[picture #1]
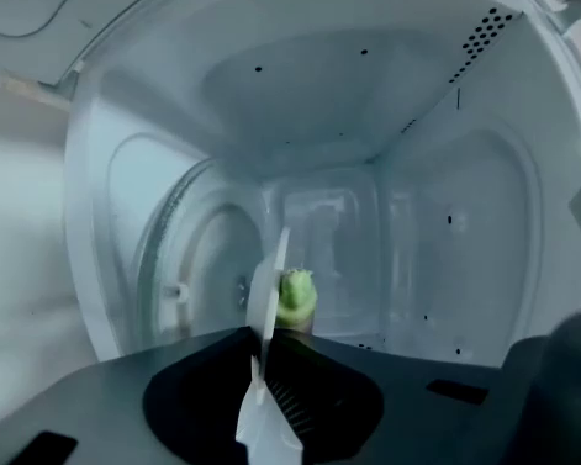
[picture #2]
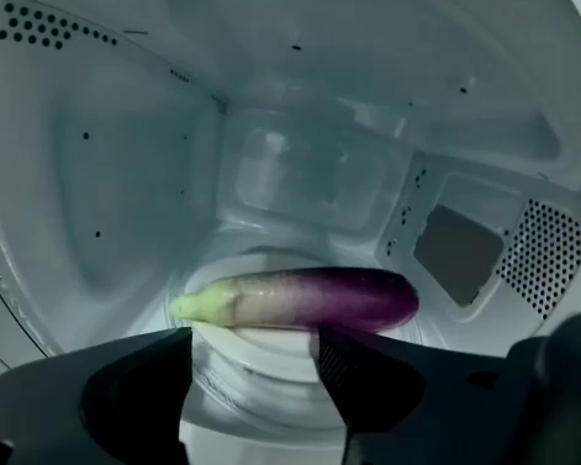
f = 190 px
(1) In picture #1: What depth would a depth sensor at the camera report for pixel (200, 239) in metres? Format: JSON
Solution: {"value_m": 0.122}
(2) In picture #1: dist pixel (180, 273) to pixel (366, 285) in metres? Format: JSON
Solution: {"value_m": 0.258}
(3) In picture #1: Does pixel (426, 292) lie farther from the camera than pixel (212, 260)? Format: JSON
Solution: {"value": true}
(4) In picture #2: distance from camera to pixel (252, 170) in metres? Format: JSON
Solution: {"value_m": 0.250}
